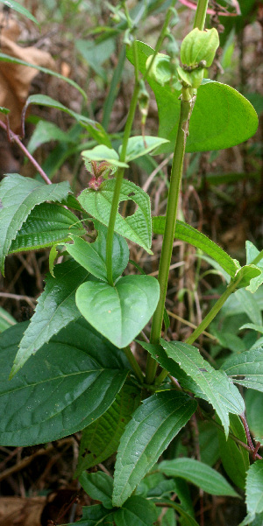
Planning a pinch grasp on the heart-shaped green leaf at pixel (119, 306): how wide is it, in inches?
About 1 in.
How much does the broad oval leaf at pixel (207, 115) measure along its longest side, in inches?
About 3 in.
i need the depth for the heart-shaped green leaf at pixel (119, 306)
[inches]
About 9 in.
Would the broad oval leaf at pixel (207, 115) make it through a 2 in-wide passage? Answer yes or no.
Yes.
